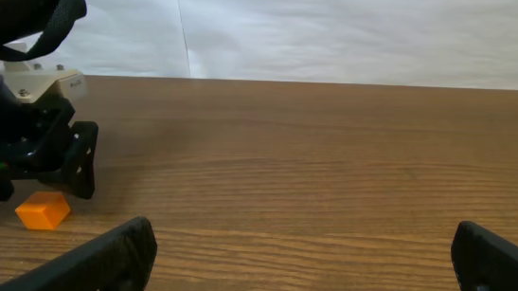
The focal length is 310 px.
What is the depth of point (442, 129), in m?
0.49
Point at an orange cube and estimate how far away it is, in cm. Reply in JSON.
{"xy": [43, 210], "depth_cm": 29.4}
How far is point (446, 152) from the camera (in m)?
0.44
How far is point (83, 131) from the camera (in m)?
0.29
